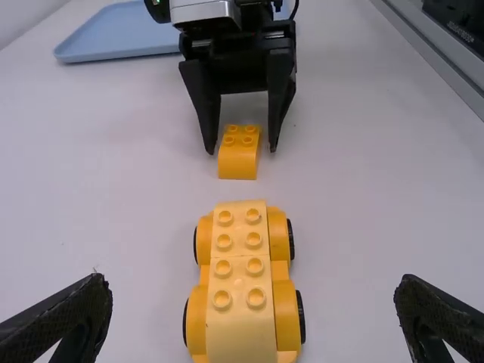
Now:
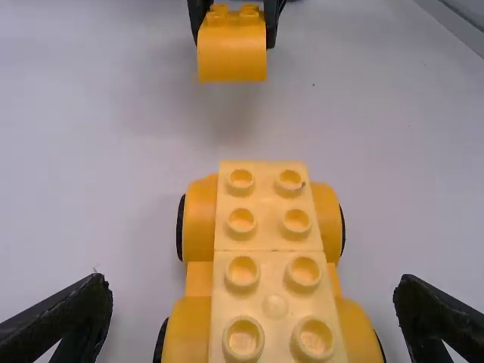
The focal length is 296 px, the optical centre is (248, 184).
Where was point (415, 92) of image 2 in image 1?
[376, 122]
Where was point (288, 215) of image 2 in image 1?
[249, 235]
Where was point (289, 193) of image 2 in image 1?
[251, 223]
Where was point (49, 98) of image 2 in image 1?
[108, 161]
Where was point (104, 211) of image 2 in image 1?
[151, 237]
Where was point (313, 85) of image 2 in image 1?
[293, 126]
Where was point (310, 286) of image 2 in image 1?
[256, 273]
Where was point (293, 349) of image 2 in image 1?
[245, 303]
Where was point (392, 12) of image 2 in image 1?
[370, 42]
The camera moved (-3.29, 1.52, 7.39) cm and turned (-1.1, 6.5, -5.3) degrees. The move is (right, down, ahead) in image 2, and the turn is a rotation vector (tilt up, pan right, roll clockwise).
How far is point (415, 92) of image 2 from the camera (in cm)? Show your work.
In image 1: (376, 122)
Lens distortion: small
Without the rotation = (376, 122) rotated by (1.1, -6.5, 5.3) degrees = (343, 129)
Disparity in x = 343 - 415 = -72 px
Pixels from centre = 343 - 248 = 95 px
Depth = (focal length * move right - pixels from centre * move ahead) / disparity = (296 * (-3.29) - 95 * 7.39) / (-72) = (-973.84 - 702.05) / (-72) = -1675.89 / (-72) = 23.3 cm
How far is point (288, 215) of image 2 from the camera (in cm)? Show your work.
In image 1: (249, 235)
Lens distortion: small
Without the rotation = (249, 235) rotated by (1.1, -6.5, 5.3) degrees = (211, 228)
Disparity in x = 211 - 288 = -77 px
Pixels from centre = 211 - 248 = -37 px
Depth = (focal length * move right - pixels from centre * move ahead) / disparity = (296 * (-3.29) - (-37) * 7.39) / (-77) = (-973.84 - (-273.43)) / (-77) = -700.41 / (-77) = 9.1 cm
